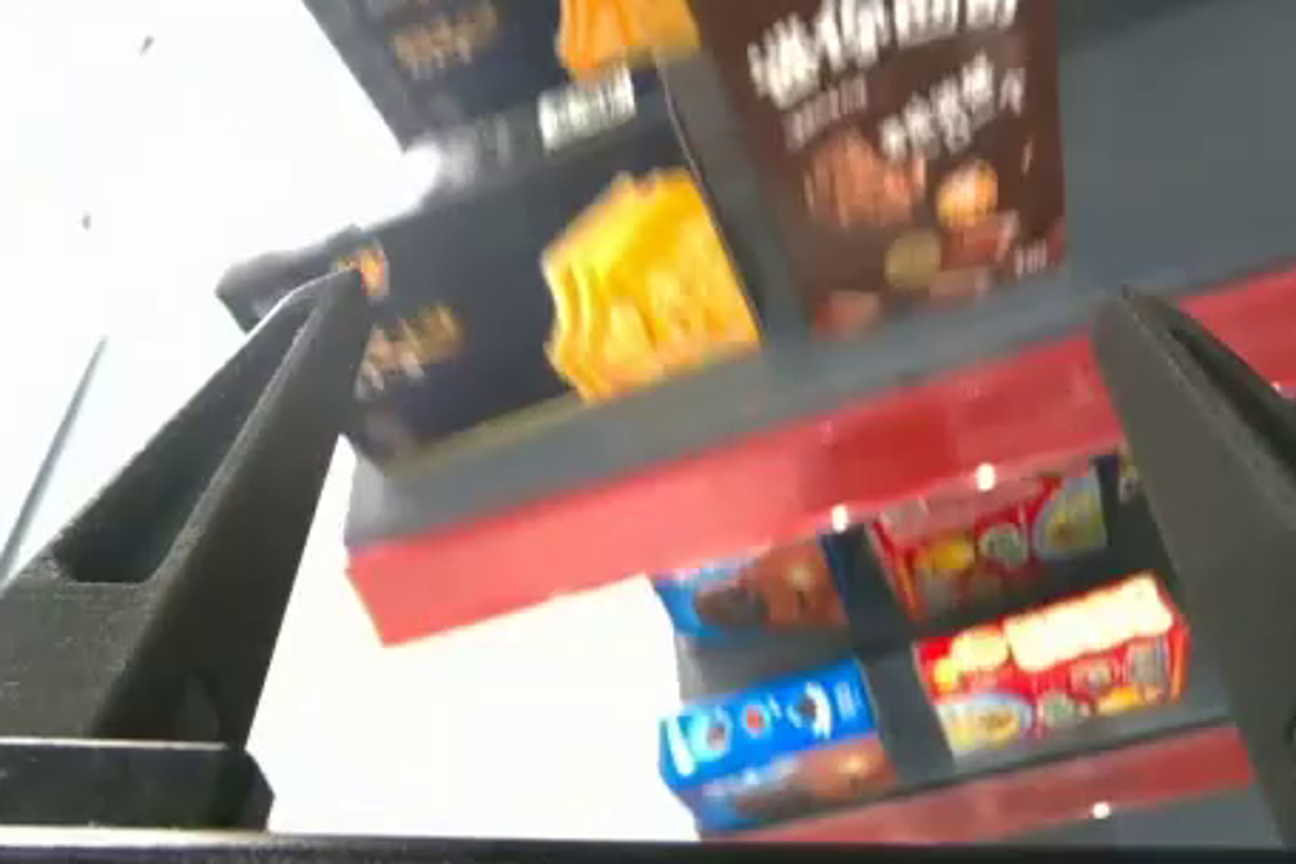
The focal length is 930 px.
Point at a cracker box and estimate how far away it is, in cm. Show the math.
Location: (774, 748)
Endpoints: (667, 781), (875, 725)
Apparent span = √((875 − 667)² + (781 − 725)²) = 215 px
Real span ≈ 13.5 cm
Depth = focal length × real span / apparent span = 930 × 13.5 / 215 = 58.4 cm
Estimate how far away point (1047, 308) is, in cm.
31.7
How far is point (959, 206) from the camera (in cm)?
30.6
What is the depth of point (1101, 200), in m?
0.338
